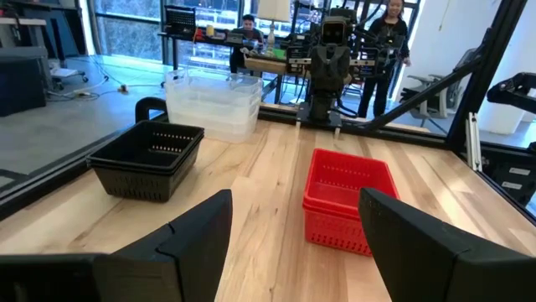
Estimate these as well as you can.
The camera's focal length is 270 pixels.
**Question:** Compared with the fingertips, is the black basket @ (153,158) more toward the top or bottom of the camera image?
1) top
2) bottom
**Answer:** 1)

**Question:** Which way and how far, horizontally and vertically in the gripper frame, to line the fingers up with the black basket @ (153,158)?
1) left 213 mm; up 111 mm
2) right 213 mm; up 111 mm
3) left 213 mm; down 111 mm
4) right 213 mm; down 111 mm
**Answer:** 3)

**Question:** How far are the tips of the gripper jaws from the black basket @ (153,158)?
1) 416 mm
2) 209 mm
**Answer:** 1)

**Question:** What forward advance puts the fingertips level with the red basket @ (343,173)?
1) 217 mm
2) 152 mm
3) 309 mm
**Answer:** 3)

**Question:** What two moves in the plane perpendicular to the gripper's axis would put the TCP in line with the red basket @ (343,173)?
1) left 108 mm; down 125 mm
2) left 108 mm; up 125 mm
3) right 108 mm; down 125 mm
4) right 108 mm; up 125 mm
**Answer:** 3)

